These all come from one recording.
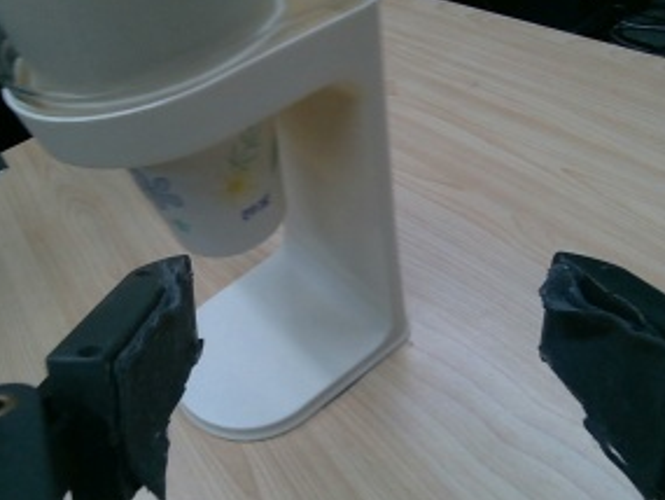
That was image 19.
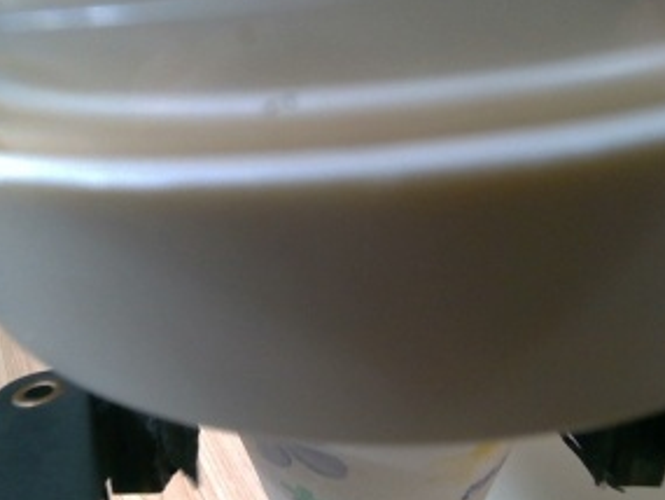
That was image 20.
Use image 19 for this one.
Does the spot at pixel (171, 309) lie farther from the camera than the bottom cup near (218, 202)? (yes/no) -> no
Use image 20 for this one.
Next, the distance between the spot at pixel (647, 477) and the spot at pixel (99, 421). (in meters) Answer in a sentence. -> From the spot at pixel (647, 477) to the spot at pixel (99, 421) it is 0.083 m.
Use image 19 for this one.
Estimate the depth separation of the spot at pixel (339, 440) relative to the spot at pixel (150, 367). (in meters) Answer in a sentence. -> Compared with the spot at pixel (150, 367), the spot at pixel (339, 440) is farther from the lens by 0.181 m.
